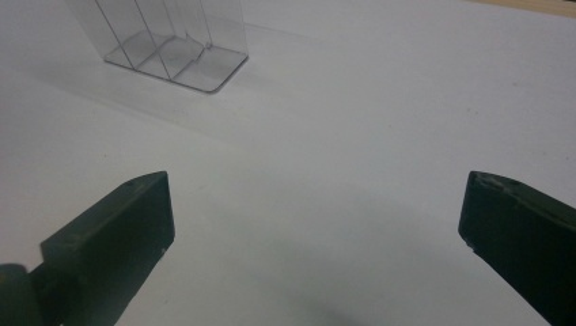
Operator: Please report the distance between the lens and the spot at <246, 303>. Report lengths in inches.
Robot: 5.5 in.
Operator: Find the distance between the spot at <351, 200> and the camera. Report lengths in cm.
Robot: 17.2 cm.
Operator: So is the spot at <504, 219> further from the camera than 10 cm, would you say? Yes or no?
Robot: No.
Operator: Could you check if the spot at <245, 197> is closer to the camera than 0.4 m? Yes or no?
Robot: Yes.
